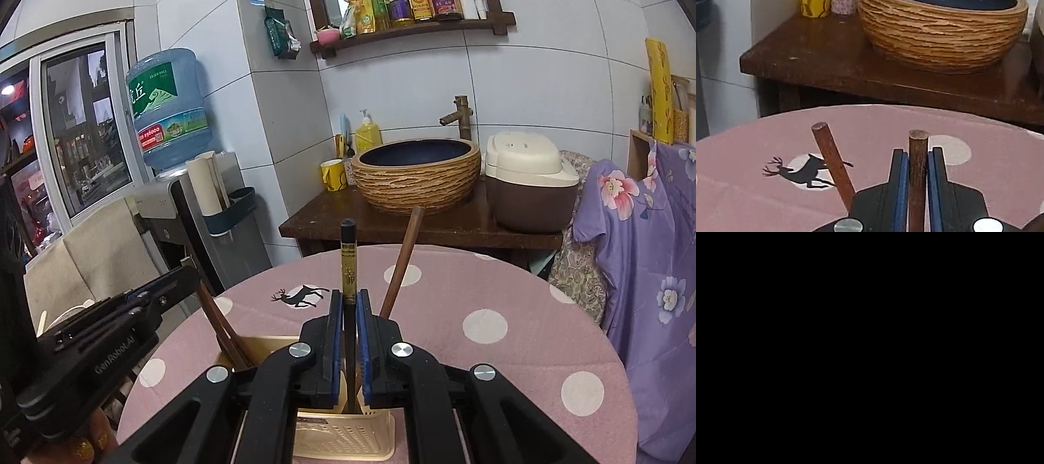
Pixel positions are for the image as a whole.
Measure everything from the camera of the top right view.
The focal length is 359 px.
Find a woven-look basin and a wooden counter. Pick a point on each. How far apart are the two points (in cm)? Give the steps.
Woven-look basin: pixel (941, 21), depth ≈ 63.3 cm
Wooden counter: pixel (824, 56), depth ≈ 72.4 cm
Difference across the image ≈ 24.2 cm
Depth difference = 72.4 − 63.3 = 9.1 cm
Straight-line distance = √(difference across the image² + depth difference²) = √(24.2² + 9.1²) = 25.9 cm
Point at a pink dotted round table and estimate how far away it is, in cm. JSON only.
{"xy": [714, 202], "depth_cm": 34.1}
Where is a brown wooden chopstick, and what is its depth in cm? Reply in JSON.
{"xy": [916, 143], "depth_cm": 11.5}
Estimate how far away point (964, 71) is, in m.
0.715
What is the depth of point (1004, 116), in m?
0.655
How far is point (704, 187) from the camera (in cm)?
35.7
